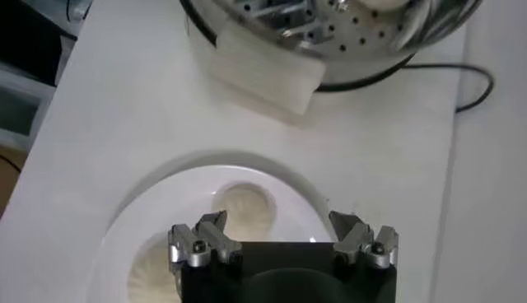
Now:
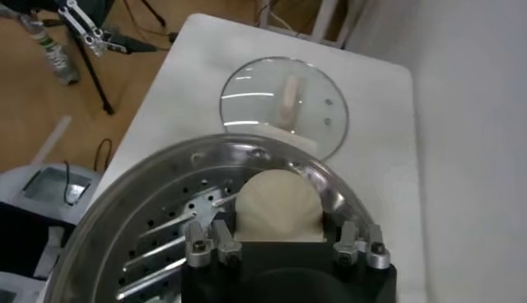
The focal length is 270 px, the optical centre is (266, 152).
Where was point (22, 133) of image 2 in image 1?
out of view
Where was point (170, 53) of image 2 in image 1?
out of view
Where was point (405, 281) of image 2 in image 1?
[444, 55]
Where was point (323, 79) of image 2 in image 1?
out of view
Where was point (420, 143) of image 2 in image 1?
out of view
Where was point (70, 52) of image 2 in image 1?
out of view
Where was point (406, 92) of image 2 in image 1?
out of view
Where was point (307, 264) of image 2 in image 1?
on the gripper
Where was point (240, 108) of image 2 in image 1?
out of view
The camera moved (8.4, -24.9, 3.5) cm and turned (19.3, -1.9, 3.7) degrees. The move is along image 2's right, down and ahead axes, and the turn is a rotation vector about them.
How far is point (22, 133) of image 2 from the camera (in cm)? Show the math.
Match in image 1: out of view, so can't triangulate
Depth by eye: about 128.3 cm
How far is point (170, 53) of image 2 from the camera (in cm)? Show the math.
Match in image 1: out of view, so can't triangulate
Depth by eye: about 62.6 cm
